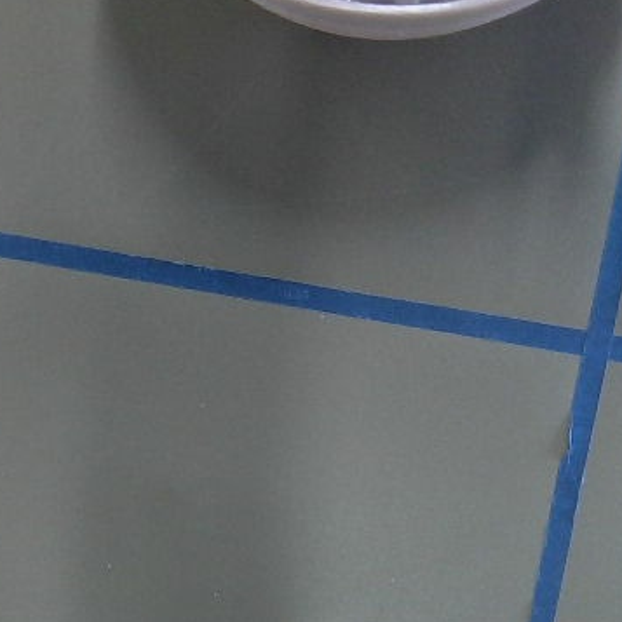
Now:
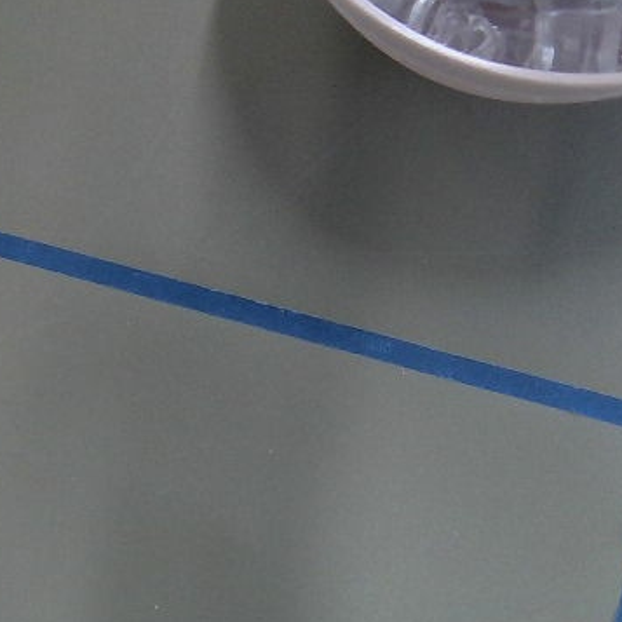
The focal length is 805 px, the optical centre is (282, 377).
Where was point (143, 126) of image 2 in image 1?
[47, 101]
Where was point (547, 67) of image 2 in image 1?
[416, 1]
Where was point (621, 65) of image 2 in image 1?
out of view
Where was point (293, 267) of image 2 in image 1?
[206, 225]
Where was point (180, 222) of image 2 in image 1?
[92, 192]
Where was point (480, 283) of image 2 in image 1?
[387, 222]
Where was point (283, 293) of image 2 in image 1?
[199, 251]
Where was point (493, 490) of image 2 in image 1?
[419, 421]
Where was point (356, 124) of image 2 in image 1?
[252, 79]
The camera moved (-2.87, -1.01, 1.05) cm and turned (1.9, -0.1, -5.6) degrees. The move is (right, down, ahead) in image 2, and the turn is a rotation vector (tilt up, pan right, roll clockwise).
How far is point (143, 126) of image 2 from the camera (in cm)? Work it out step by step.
Same point in image 1: (47, 101)
Lens distortion: small
Without the rotation = (47, 101) rotated by (-1.9, 0.1, 5.6) degrees = (78, 109)
Disparity in x = 78 − 143 = -65 px
Pixels from centre = 78 − 282 = -204 px
Depth = (focal length × move right − pixels from centre × move ahead) ÷ disparity = (805 × (-2.87) − (-204) × 1.05) ÷ (-65) = (-2310.35 − (-214.2)) ÷ (-65) = -2096.15 ÷ (-65) = 32.2 cm
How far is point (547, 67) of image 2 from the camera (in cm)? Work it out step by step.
Same point in image 1: (416, 1)
Lens distortion: small
Without the rotation = (416, 1) rotated by (-1.9, 0.1, 5.6) degrees = (450, 48)
Disparity in x = 450 − 547 = -97 px
Pixels from centre = 450 − 282 = 168 px
Depth = (focal length × move right − pixels from centre × move ahead) ÷ disparity = (805 × (-2.87) − 168 × 1.05) ÷ (-97) = (-2310.35 − 176.4) ÷ (-97) = -2486.75 ÷ (-97) = 25.6 cm
